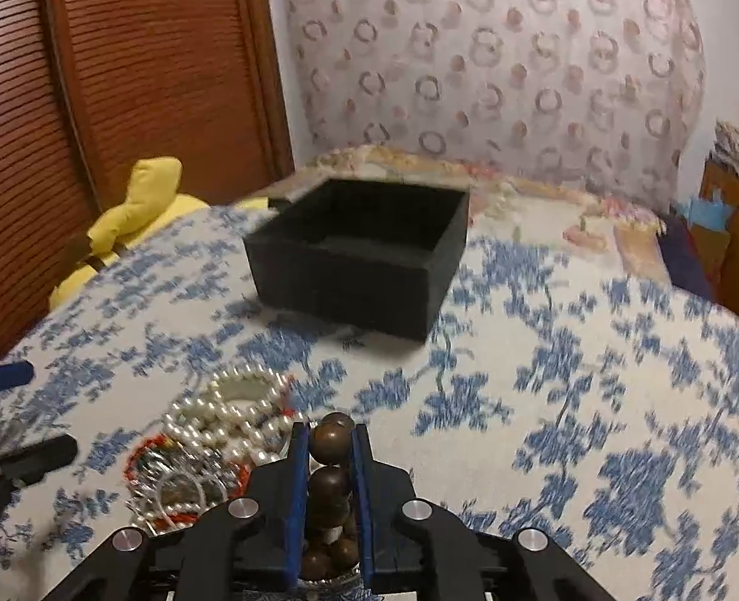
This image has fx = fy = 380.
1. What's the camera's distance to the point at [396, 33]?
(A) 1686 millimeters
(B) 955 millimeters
A
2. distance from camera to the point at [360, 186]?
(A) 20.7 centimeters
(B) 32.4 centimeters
B
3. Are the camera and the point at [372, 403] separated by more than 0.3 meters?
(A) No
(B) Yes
A
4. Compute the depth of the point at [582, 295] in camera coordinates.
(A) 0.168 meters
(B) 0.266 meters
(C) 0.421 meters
B
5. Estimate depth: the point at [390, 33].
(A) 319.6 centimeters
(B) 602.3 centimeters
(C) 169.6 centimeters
C
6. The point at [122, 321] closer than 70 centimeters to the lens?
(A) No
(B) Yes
B
